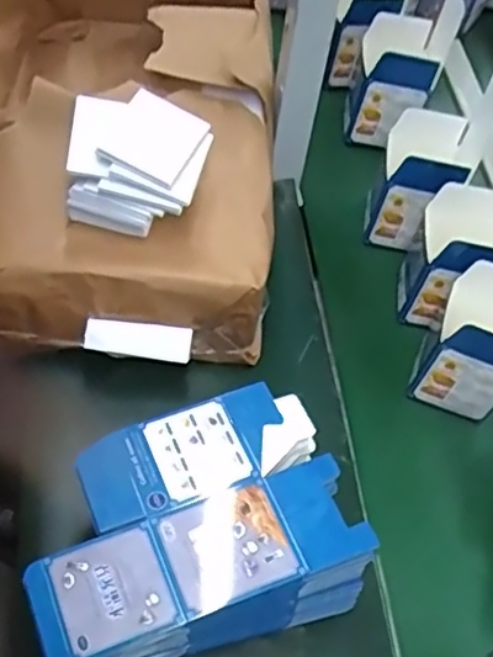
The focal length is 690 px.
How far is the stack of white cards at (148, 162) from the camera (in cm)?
64.9
